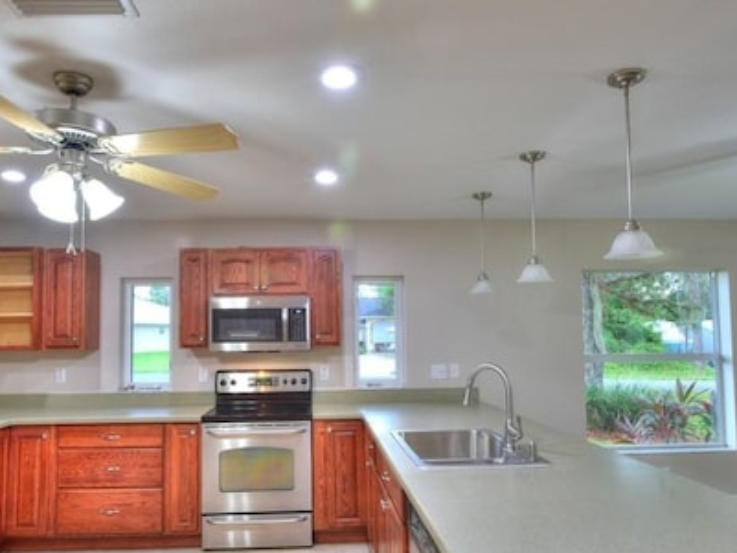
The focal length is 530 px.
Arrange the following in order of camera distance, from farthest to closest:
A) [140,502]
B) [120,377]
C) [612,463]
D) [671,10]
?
[120,377] → [140,502] → [612,463] → [671,10]

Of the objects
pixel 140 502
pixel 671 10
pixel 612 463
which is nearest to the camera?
pixel 671 10

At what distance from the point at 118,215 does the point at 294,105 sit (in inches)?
95.1

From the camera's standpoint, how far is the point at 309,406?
156 inches

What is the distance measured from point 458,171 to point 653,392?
2.91 metres

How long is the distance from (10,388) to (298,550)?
8.28 ft

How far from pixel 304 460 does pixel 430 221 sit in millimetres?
2117

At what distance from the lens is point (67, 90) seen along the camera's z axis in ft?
6.03

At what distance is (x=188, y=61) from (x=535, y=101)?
134cm

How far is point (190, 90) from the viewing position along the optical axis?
1931 millimetres

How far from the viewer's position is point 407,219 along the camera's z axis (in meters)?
4.30

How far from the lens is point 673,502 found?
5.39ft

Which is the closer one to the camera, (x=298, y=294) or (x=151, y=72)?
(x=151, y=72)

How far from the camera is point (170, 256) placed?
410 centimetres

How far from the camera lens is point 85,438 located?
10.9 ft

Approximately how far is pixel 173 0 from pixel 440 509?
1.62 m

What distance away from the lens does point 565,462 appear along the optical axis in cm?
217

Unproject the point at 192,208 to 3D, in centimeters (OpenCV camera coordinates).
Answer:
(-128, -48, 373)

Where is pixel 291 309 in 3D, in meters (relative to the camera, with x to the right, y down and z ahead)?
(-0.58, 0.25, 3.84)

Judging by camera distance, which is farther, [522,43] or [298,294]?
[298,294]

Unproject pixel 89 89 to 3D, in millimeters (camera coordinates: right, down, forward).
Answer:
(-1004, -669, 1853)

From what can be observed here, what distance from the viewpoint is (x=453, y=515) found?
1502 mm

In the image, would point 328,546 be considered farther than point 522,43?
Yes
